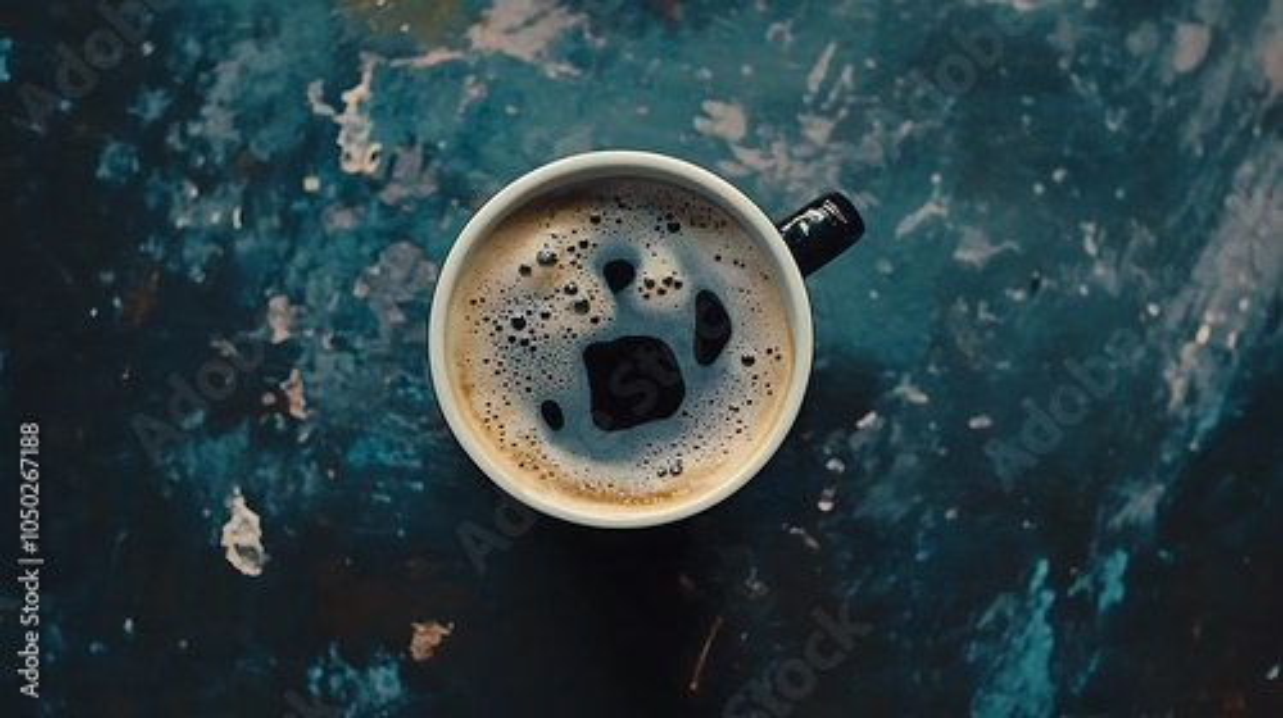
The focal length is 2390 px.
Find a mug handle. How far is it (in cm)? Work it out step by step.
Position in the image: (822, 232)
Opposite edges: (789, 250), (855, 208)
Apparent size = sqrt((855 - 789)^2 + (250 - 208)^2) = 78 px
Actual size: about 1.8 cm
Depth = focal length * actual size / apparent size = 2390 * 1.8 / 78 = 55.2 cm
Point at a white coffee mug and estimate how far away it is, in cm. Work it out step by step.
Position in the image: (778, 250)
Opposite edges: (450, 424), (850, 208)
Apparent size = sqrt((850 - 450)^2 + (424 - 208)^2) = 455 px
Actual size: about 10.3 cm
Depth = focal length * actual size / apparent size = 2390 * 10.3 / 455 = 54.1 cm
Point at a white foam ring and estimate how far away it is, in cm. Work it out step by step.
Position in the image: (611, 316)
Opposite edges: (452, 324), (791, 357)
Apparent size = sqrt((791 - 452)^2 + (357 - 324)^2) = 341 px
Actual size: about 7.9 cm
Depth = focal length * actual size / apparent size = 2390 * 7.9 / 341 = 55.4 cm
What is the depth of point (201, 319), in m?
0.588
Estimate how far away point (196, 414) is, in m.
0.588
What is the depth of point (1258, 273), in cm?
59.1
